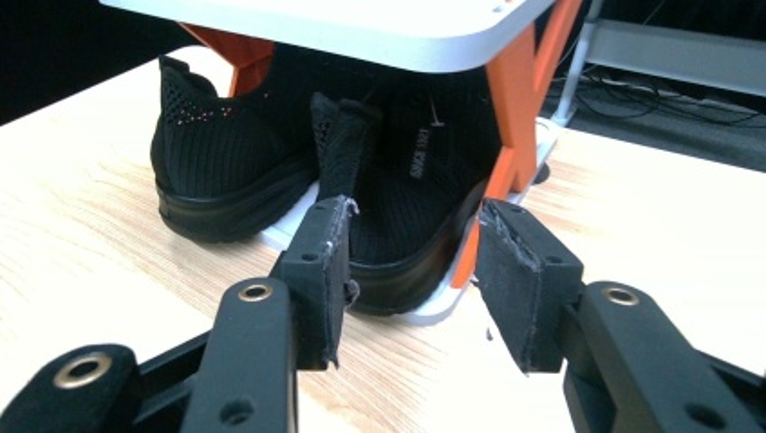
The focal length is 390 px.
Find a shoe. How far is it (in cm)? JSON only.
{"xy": [418, 170], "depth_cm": 24.2}
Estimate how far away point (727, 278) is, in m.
0.256
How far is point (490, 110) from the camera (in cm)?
27.6
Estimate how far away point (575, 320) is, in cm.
7.1
